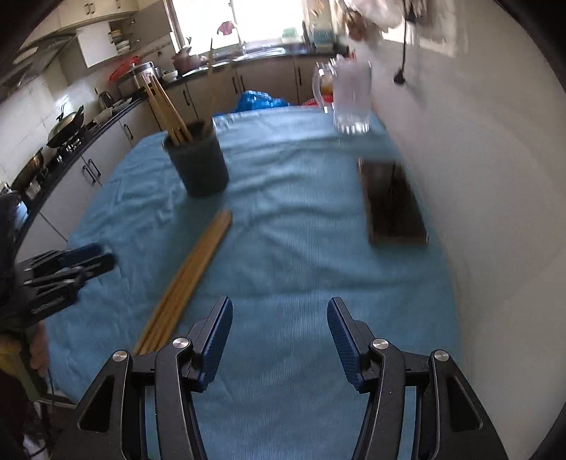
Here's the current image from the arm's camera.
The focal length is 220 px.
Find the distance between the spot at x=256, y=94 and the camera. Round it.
78 centimetres.

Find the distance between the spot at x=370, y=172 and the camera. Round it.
30 centimetres.

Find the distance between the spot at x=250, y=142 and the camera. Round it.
40 centimetres.

